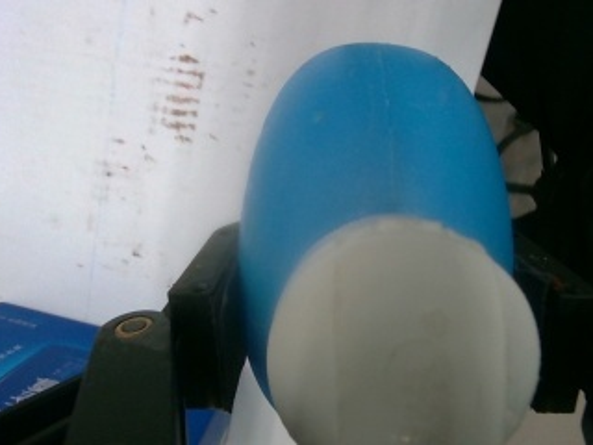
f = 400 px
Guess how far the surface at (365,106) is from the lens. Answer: About 2.6 inches.
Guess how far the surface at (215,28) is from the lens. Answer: About 13.4 inches.
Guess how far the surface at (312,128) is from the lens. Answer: About 2.7 inches.
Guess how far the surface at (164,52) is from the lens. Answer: About 13.7 inches.
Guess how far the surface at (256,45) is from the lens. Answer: About 13.3 inches.
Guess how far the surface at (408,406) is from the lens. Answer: About 1.9 inches.
